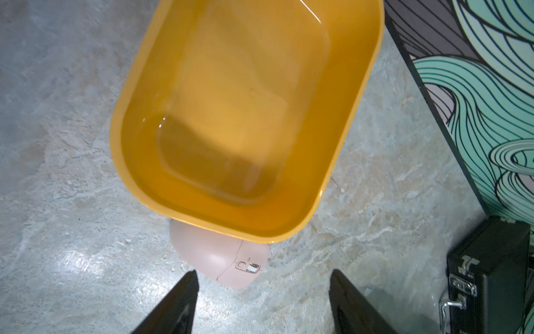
### How much should the hand move in the plane normal to the approach direction to point right at the yellow tray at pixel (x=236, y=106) (inches)?
1.1 in left, 2.2 in up

### How far ahead of the fingertips is the yellow tray, measured along the gripper's pointing direction (inches)?
about 5.5 in

